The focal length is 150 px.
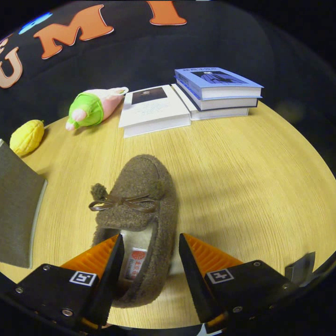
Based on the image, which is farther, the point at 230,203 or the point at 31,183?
the point at 31,183

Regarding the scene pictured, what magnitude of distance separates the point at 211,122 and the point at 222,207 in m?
0.232

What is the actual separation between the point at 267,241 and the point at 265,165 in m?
0.153

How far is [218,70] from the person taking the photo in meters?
0.372

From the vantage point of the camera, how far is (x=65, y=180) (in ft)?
0.940

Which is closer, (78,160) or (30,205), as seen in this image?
(30,205)

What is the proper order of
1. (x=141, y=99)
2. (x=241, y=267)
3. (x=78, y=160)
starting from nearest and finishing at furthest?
(x=241, y=267) < (x=78, y=160) < (x=141, y=99)

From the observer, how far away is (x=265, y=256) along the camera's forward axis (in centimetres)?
13.7

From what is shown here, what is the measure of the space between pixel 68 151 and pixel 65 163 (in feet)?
0.179

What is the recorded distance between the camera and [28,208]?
207mm

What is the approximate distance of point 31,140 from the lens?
37.7 cm

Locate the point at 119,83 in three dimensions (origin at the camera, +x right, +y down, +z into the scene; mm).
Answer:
(-199, -431, 556)

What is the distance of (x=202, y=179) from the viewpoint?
0.791 ft

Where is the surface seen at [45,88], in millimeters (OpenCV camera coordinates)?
(-569, -459, 462)

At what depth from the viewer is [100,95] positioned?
1.137 feet

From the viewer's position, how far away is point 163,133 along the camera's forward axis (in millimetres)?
339

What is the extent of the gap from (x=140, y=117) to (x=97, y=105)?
0.468 feet
